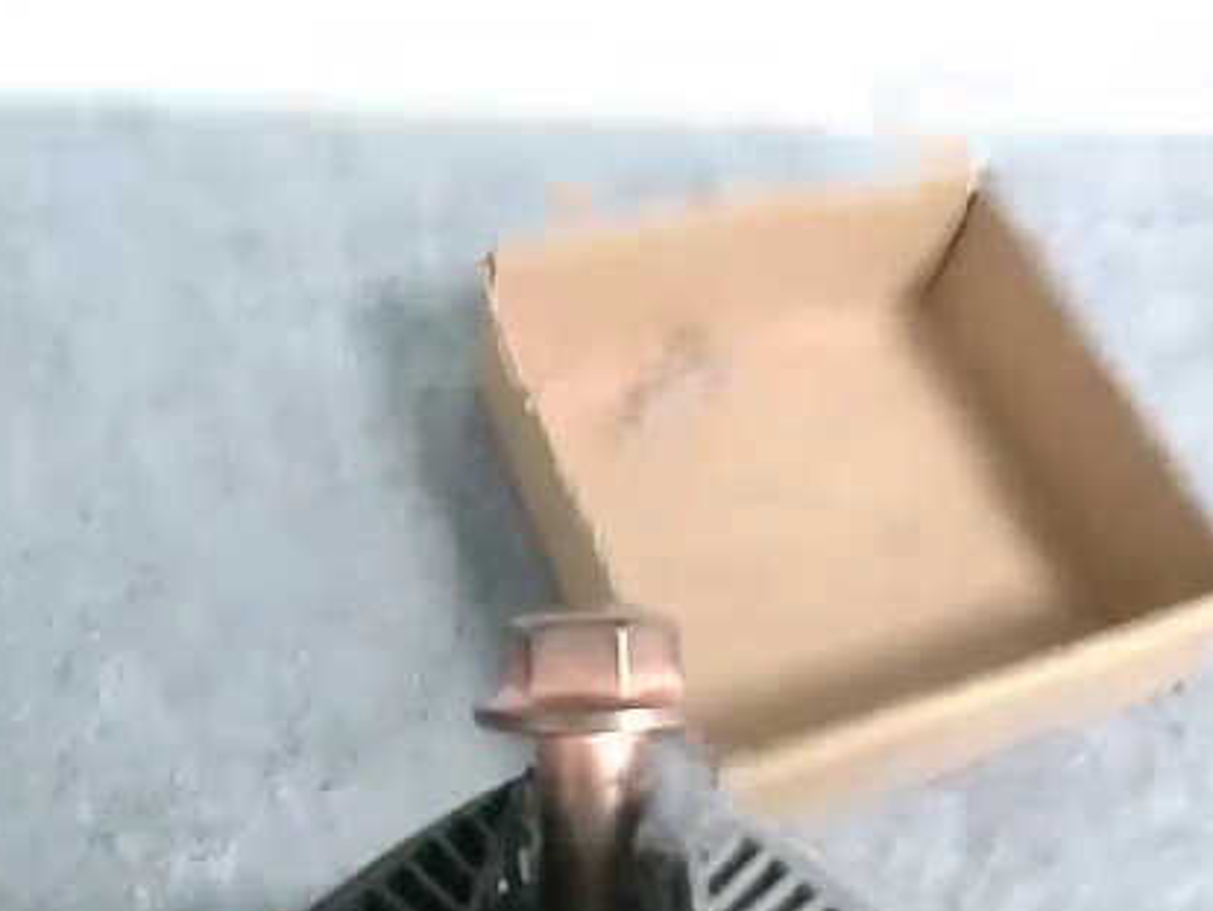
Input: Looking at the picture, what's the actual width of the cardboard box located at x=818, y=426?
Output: ~16.4 cm
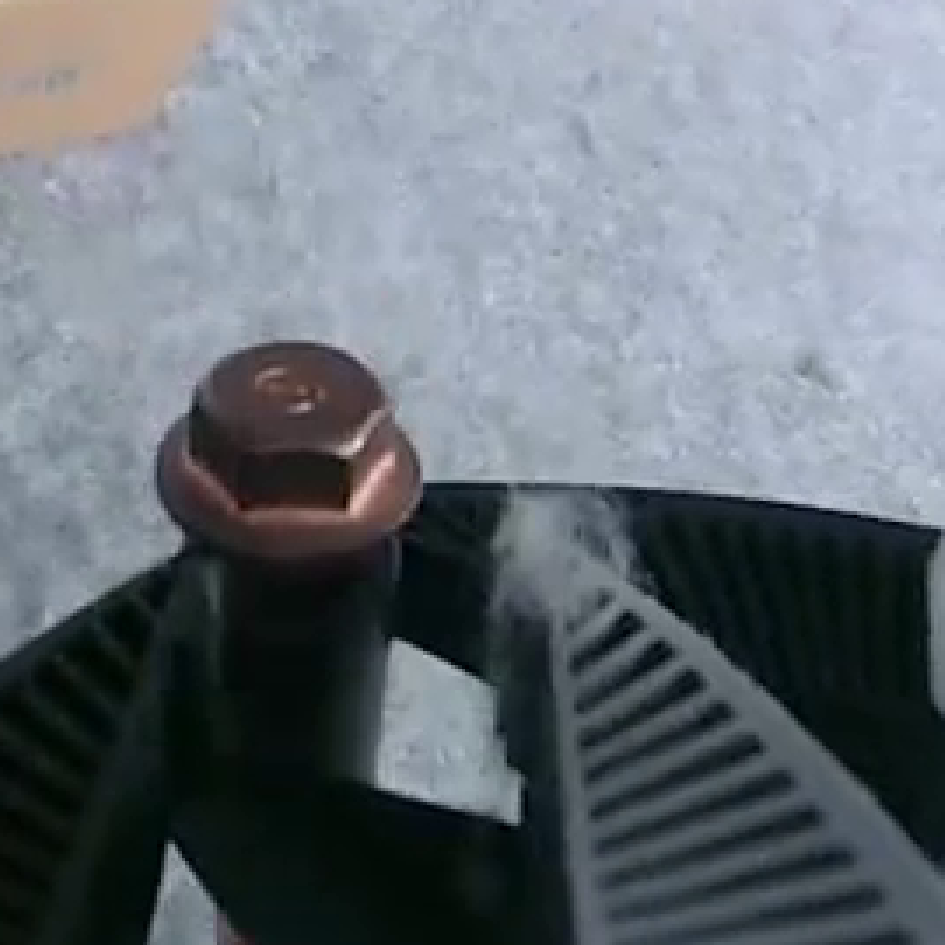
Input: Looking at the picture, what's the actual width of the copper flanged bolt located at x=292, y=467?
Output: ~2.0 cm
